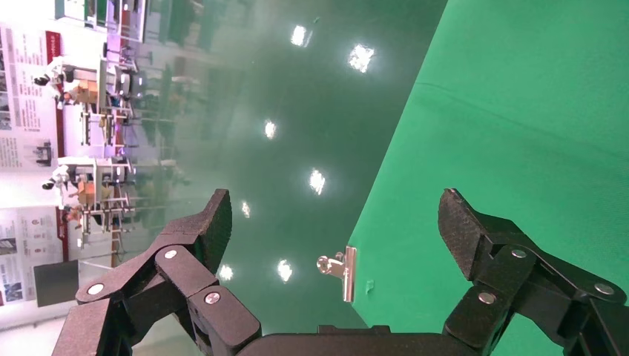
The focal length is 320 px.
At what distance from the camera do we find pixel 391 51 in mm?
372

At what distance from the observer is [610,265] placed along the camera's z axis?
228 mm

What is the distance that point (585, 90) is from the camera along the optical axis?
0.234 m

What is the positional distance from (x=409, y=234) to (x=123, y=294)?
0.315 meters

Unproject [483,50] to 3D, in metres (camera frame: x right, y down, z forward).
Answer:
(0.152, -0.118, 0.288)

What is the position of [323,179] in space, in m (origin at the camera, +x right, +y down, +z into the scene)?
(0.013, -0.004, 0.482)

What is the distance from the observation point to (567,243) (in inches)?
9.73

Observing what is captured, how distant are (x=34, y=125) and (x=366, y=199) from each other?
13.677 ft

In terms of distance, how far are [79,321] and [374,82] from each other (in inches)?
14.80

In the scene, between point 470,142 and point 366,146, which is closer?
point 470,142

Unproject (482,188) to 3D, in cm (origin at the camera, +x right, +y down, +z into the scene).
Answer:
(15.3, 0.6, 29.5)

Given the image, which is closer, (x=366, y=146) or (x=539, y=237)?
(x=539, y=237)

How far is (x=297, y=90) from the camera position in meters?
0.530

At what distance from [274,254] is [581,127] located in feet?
1.610

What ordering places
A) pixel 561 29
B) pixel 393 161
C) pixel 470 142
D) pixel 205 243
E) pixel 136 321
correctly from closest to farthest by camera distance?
pixel 136 321, pixel 205 243, pixel 561 29, pixel 470 142, pixel 393 161

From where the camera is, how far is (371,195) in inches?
15.86

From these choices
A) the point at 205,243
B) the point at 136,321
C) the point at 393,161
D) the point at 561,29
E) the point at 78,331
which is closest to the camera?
the point at 78,331

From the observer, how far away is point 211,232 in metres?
0.126

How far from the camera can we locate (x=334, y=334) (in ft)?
0.239

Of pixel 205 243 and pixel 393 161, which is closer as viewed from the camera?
pixel 205 243

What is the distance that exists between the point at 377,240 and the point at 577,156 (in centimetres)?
22.0

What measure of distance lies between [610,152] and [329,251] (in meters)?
0.338

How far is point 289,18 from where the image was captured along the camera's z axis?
540mm
